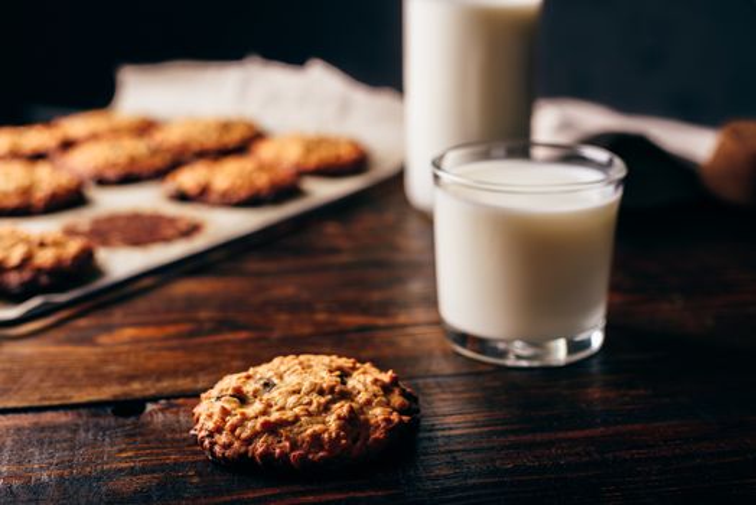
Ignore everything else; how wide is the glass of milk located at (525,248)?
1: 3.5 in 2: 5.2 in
1
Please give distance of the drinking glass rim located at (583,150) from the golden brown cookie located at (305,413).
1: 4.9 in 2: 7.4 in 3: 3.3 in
2
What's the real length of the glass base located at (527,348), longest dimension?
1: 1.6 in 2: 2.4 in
2
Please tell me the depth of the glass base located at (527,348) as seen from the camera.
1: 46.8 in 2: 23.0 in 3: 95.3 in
2
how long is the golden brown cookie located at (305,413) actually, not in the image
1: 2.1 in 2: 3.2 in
2
